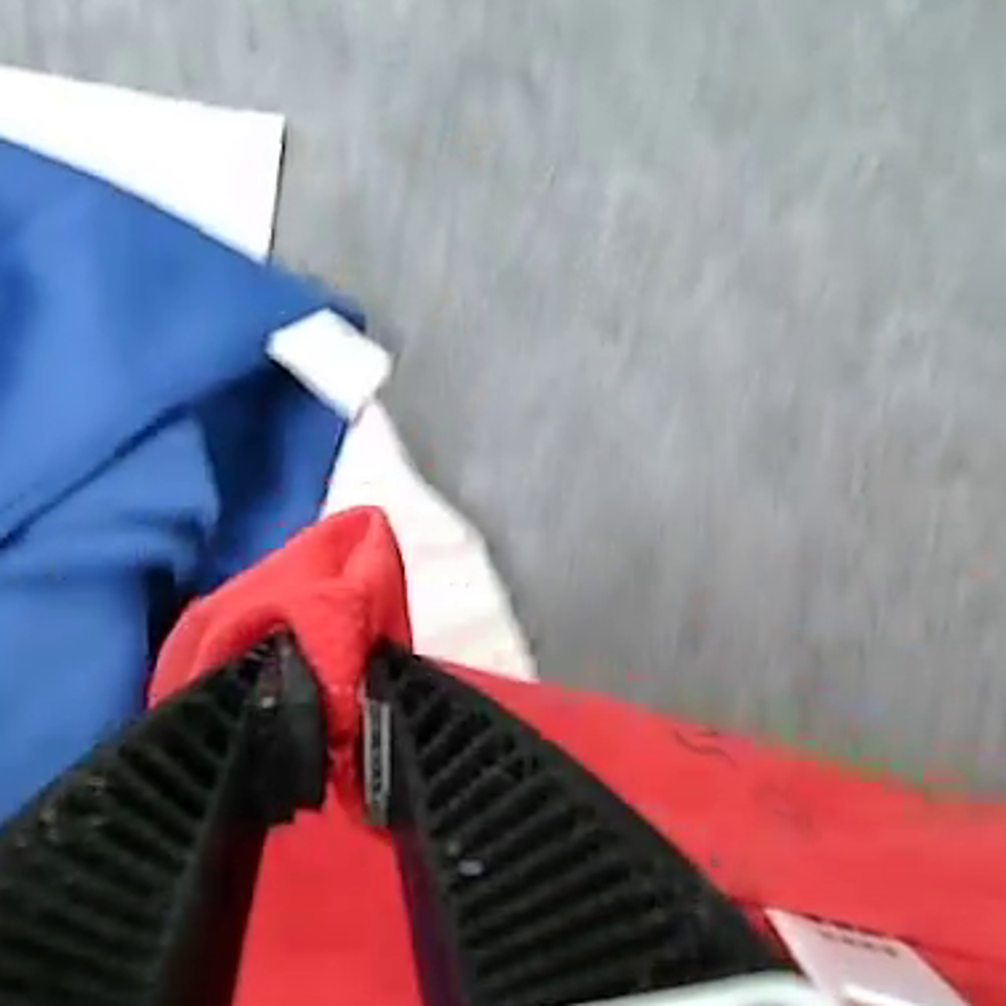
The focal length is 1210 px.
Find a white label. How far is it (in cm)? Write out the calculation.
Location: (320, 349)
Endpoints: (306, 388), (353, 327)
Apparent span = √((353 - 306)² + (388 - 327)²) = 77 px
Physical span ≈ 1.5 cm
Depth = focal length · physical span / apparent span = 1210 · 1.5 / 77 = 23.6 cm
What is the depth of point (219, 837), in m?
0.102
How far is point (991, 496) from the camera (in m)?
0.267
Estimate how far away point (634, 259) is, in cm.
27.6
